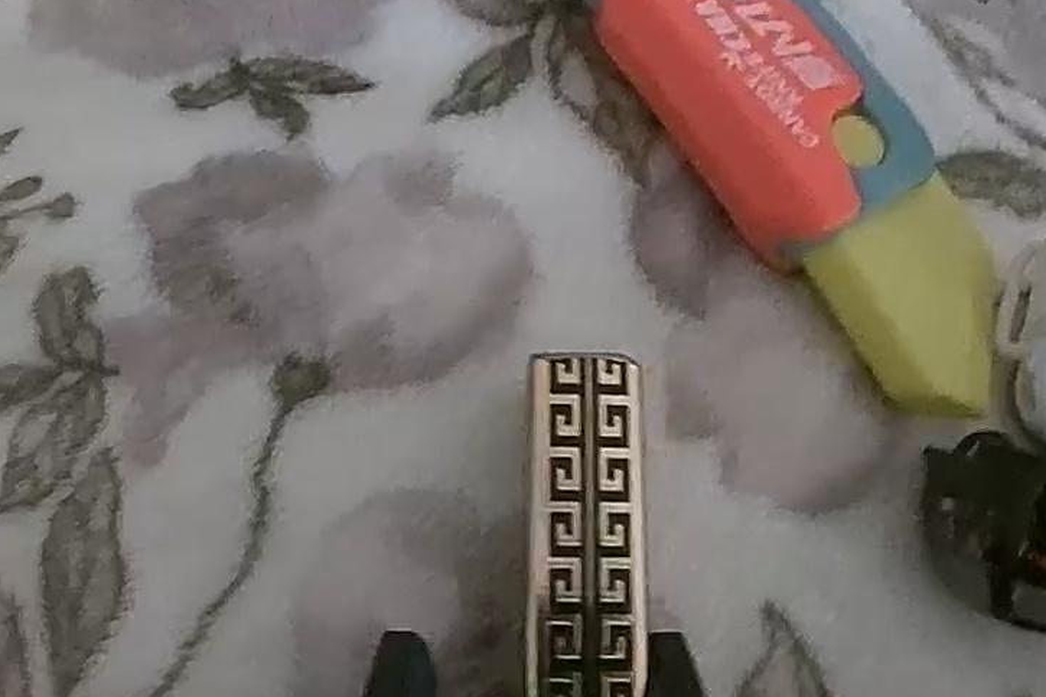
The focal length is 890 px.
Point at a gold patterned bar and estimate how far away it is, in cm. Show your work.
Pixel: (586, 551)
Opposite edges: (525, 651), (643, 652)
Span in pixels = √((643 − 525)² + (652 − 651)²) = 118 px
True span ≈ 1.5 cm
Depth = focal length × true span / span in pixels = 890 × 1.5 / 118 = 11.3 cm
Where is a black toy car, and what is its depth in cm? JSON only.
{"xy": [1043, 538], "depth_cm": 10.8}
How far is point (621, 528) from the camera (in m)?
0.117
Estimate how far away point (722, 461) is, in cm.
13.6
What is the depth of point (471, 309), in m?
0.141
